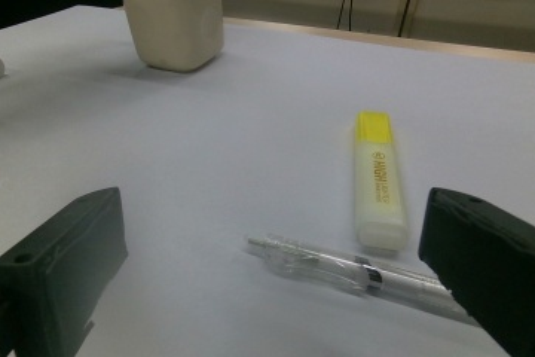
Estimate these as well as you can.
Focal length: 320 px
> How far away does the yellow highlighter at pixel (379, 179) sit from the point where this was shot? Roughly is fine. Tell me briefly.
The distance between the lens and the yellow highlighter at pixel (379, 179) is 7 in.
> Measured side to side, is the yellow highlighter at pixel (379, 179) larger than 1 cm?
Yes.
